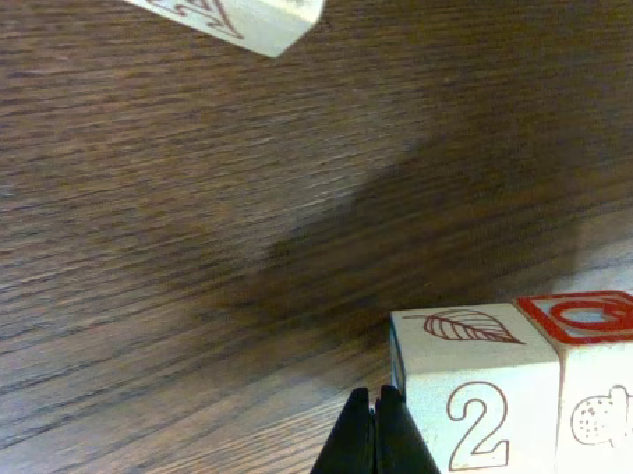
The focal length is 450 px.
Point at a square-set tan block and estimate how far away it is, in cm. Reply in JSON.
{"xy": [473, 357], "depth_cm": 8.9}
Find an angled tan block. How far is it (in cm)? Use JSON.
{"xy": [262, 25], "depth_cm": 7.1}
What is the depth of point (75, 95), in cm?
7.9
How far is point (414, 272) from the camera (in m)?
0.12
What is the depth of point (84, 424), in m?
0.09
